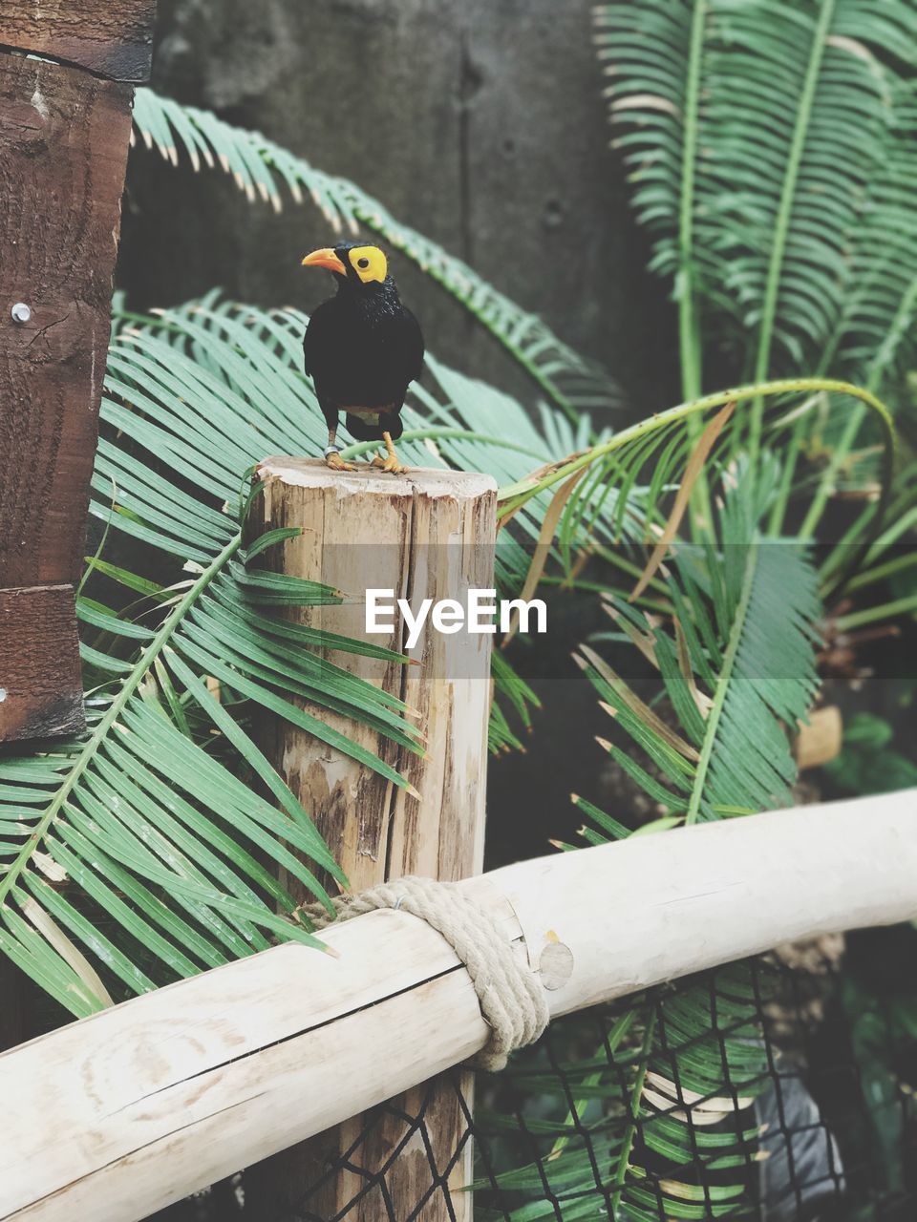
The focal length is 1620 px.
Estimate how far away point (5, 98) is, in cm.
120.5
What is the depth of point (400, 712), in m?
1.38
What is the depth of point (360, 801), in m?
1.37
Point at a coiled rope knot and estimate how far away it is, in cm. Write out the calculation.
Location: (475, 951)
Edge pixels: (382, 882), (543, 1029)
Span in the image = √((543 − 382)² + (1029 − 882)²) = 218 px
True span ≈ 17.5 cm
Depth = focal length × true span / span in the image = 1620 × 17.5 / 218 = 130.0 cm
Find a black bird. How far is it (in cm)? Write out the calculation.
Location: (361, 352)
Edge pixels: (353, 242), (373, 465)
Span in the image = √((373 − 353)² + (465 − 242)²) = 224 px
True span ≈ 18.6 cm
Depth = focal length × true span / span in the image = 1620 × 18.6 / 224 = 134.5 cm
